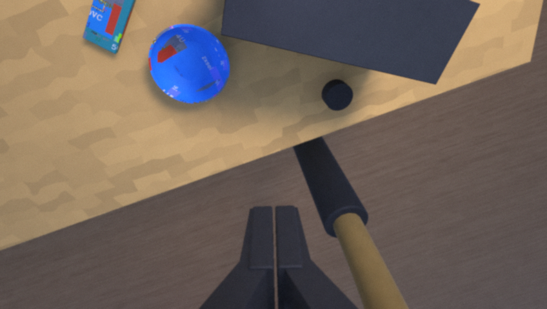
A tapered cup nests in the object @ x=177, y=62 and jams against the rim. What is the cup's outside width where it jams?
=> 3.5 inches.
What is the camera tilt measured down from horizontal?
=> 56°.
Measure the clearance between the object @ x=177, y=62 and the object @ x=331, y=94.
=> 5.4 inches.
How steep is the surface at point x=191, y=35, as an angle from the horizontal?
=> 43°.
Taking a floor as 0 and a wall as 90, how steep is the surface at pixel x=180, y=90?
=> 49°.
